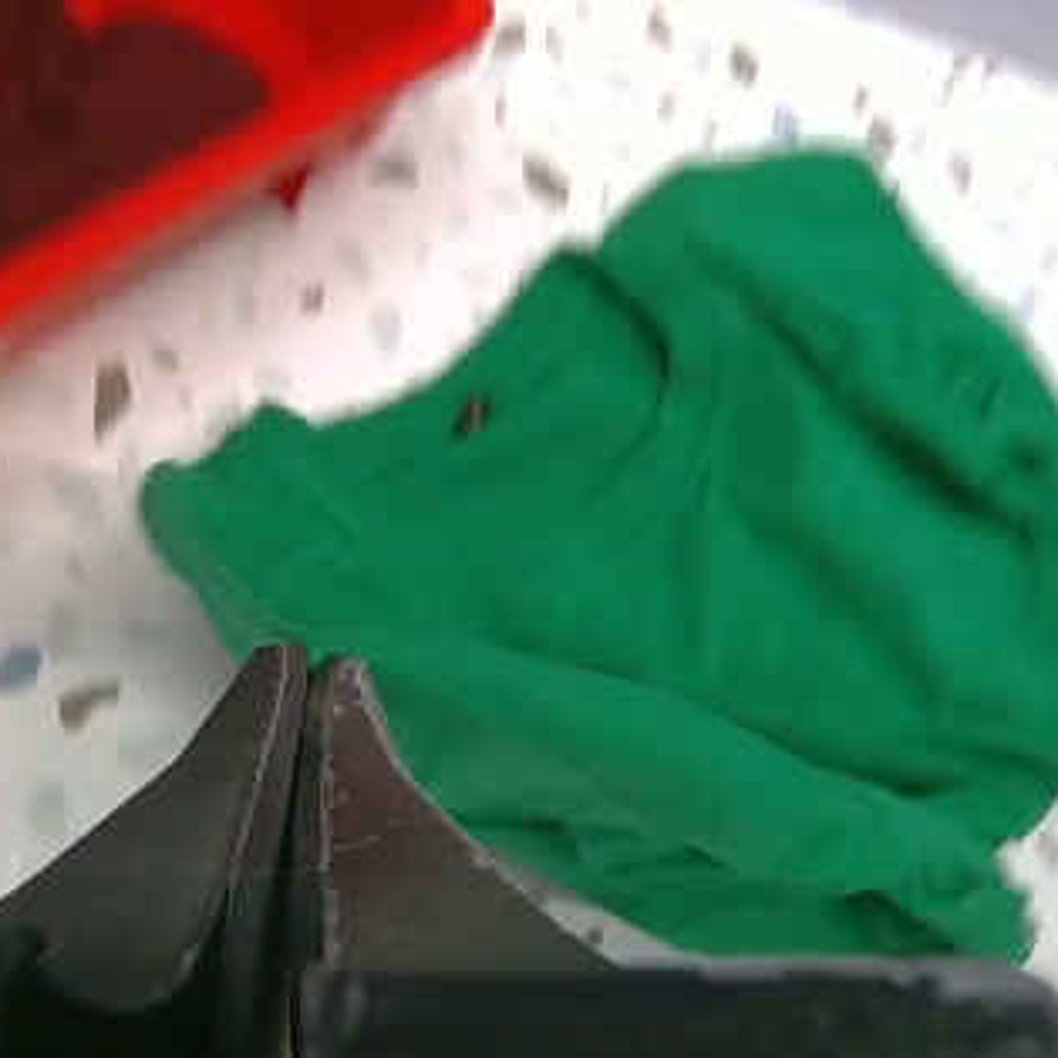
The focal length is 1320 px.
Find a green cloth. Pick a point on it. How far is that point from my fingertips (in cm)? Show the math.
Where the fingertips would meet: at (309, 686), depth ≈ 14.8 cm
Green cloth: at (746, 591), depth ≈ 43.6 cm
Forward = object depth − fingertip depth = 43.6 − 14.8 = 28.8 cm
Right of the fingertips ≈ 12.9 cm
Down from the fingertips ≈ 1.6 cm
Total distance = √(forward² + right² + down²) = √(28.8² + 12.9² + 1.6²) = 31.6 cm
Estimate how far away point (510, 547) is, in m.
0.422
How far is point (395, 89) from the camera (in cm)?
39.9
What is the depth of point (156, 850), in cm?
9.0
